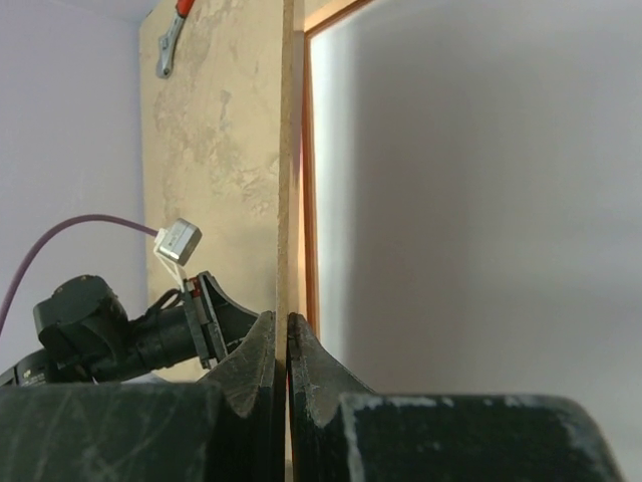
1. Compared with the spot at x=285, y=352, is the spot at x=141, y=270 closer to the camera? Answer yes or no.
No
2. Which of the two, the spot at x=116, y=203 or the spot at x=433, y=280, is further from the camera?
spot at x=116, y=203
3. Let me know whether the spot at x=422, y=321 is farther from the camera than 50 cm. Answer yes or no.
No
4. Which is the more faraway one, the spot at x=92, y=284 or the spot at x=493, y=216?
spot at x=92, y=284
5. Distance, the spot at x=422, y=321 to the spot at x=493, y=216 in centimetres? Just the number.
10.2
